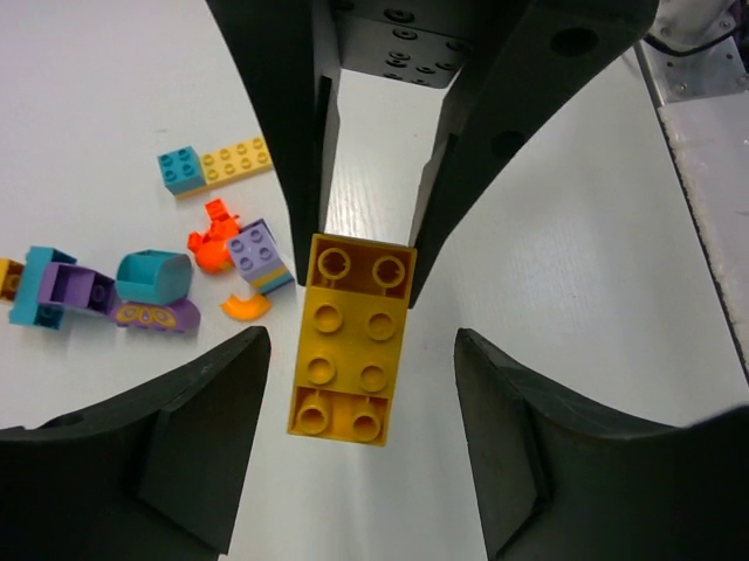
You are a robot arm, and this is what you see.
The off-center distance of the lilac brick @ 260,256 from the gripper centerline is 8.1 cm to the left.
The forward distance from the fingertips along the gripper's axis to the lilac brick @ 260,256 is 14.9 cm.
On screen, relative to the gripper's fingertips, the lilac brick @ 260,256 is higher.
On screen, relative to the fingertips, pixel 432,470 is lower.
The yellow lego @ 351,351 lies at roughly 14.1 cm from the camera.
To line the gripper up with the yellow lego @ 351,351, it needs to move 0.2 cm to the left.
